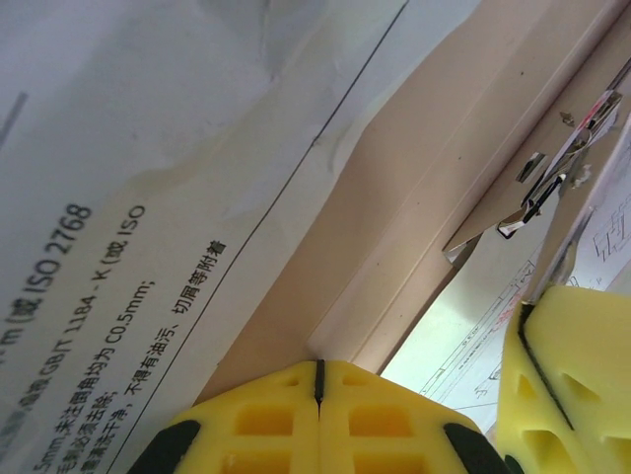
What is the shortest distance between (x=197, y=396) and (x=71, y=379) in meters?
0.02

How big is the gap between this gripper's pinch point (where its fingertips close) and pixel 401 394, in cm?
2.7

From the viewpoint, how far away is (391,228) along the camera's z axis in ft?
0.26

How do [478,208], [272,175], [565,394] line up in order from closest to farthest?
[272,175] → [565,394] → [478,208]

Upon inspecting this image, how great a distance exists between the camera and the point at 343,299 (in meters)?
0.08

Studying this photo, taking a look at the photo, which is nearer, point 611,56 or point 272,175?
point 272,175

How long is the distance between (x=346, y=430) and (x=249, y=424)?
2.0 cm

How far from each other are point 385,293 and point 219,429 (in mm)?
47

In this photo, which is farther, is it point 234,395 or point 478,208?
point 478,208

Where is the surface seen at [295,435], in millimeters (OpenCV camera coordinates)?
(-3, 31, 60)

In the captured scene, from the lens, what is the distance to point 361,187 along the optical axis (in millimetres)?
68

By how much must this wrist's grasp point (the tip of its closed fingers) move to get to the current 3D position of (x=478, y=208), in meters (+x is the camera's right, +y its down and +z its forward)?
(0.040, -0.037, 0.003)

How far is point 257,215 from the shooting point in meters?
0.06

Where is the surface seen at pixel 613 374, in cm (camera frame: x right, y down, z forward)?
(5.4, 2.5, 7.0)

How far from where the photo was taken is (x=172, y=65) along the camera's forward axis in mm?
41

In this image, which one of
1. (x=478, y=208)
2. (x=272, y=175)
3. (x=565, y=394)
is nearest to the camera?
(x=272, y=175)

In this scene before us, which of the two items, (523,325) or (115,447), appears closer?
(115,447)

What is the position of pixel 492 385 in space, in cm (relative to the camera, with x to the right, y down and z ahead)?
(7.6, 6.4, 16.5)

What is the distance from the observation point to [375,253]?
81 mm

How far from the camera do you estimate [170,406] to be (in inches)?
2.55

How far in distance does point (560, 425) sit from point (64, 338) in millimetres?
90

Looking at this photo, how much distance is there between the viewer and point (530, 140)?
0.10 meters

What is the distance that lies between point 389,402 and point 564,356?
1.46 inches

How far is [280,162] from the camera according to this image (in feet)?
0.18

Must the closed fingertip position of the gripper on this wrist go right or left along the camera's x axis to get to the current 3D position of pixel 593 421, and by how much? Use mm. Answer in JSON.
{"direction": "right", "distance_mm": 51}
